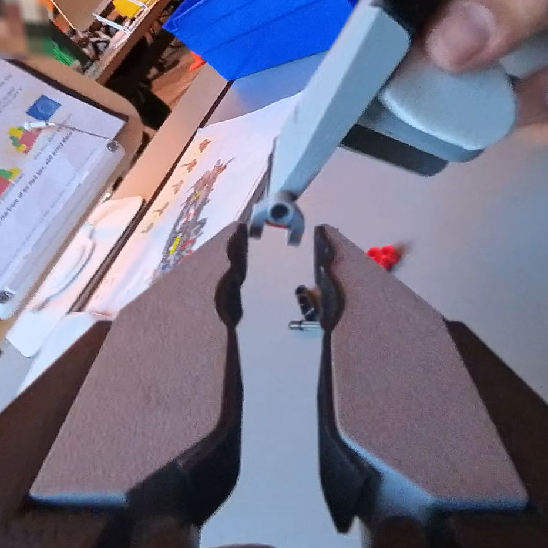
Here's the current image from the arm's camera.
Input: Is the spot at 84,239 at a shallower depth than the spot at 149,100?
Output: Yep
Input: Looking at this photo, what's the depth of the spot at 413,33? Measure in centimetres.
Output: About 12.9 centimeters
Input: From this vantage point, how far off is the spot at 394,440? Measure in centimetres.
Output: About 7.1 centimeters
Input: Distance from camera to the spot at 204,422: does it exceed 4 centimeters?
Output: Yep
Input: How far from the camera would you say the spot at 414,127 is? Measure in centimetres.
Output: About 14.3 centimeters
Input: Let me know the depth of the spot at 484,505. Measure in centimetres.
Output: About 6.3 centimeters
